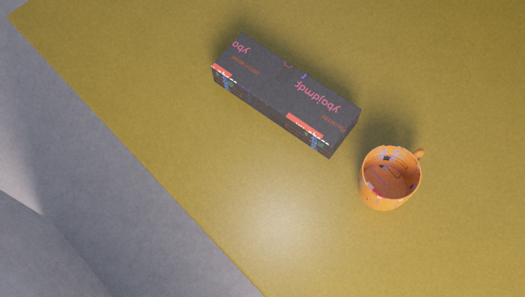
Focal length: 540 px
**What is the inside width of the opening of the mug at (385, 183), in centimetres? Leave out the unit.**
8.1

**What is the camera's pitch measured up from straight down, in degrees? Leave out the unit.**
22

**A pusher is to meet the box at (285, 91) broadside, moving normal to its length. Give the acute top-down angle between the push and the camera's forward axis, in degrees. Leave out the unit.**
37

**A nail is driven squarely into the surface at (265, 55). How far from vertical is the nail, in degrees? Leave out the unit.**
0

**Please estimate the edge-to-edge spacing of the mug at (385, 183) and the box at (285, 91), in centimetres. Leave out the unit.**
5.0

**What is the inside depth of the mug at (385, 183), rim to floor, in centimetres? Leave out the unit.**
7.1

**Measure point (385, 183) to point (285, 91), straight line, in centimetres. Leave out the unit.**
21.2

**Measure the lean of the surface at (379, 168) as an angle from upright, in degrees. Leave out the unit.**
88

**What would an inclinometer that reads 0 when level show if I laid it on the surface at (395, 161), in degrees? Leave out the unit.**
85

